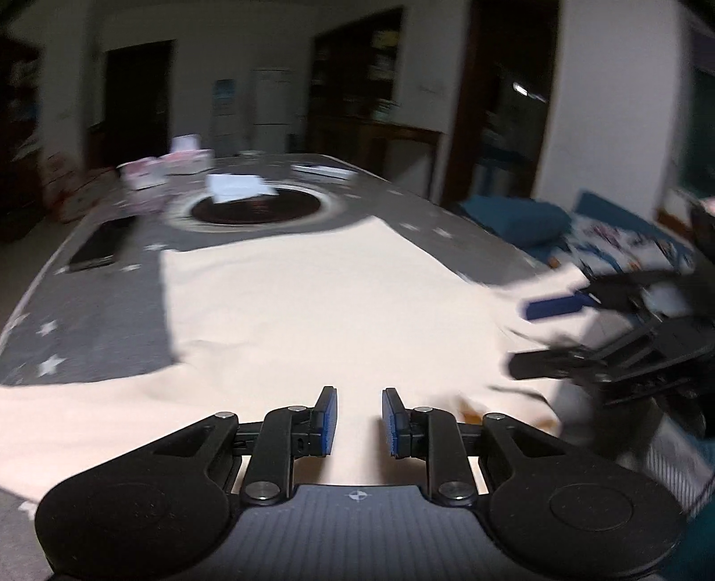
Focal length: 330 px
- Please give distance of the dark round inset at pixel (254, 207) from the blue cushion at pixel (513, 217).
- I get 111.3 cm.
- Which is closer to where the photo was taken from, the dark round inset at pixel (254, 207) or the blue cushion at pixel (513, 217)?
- Looks like the dark round inset.
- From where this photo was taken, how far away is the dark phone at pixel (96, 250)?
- About 33.2 cm.
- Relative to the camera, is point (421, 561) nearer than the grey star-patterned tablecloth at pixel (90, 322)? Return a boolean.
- true
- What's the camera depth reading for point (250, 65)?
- 352.4 cm from the camera.
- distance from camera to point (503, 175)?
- 303.1 cm, roughly.
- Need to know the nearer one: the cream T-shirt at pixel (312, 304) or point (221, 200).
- That would be the cream T-shirt at pixel (312, 304).
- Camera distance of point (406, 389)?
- Maybe 20.9 cm.
